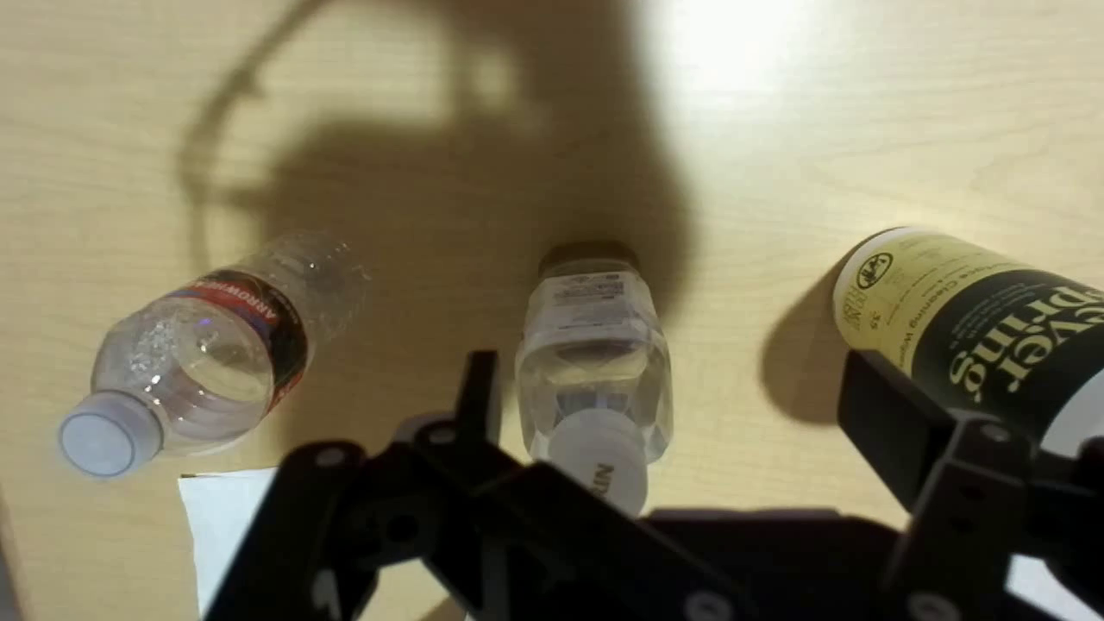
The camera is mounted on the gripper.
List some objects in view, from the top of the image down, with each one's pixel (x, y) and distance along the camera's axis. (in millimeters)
1. plastic water bottle: [197, 368], 231 mm
2. plastic water bottle: [593, 374], 219 mm
3. white paper: [221, 508], 447 mm

